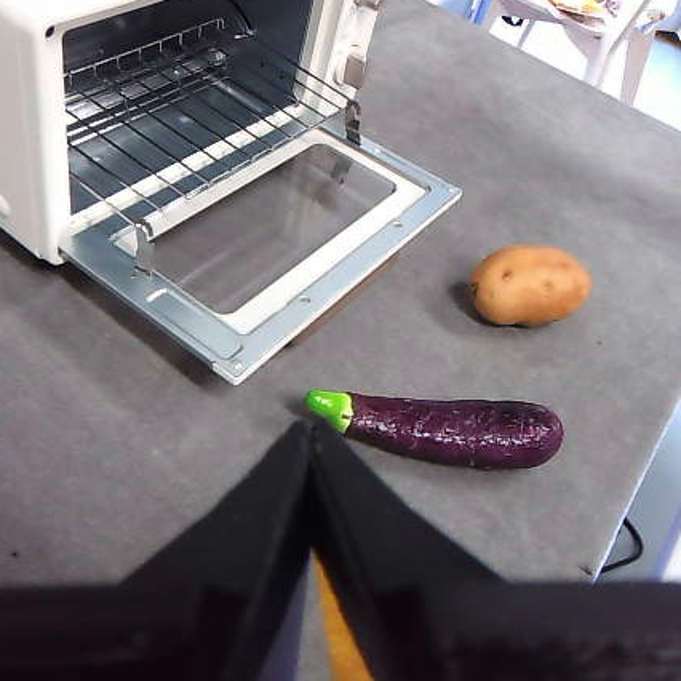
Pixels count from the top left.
**Tell the distance of the fingers tips to the eggplant at (473,434).**
357 millimetres

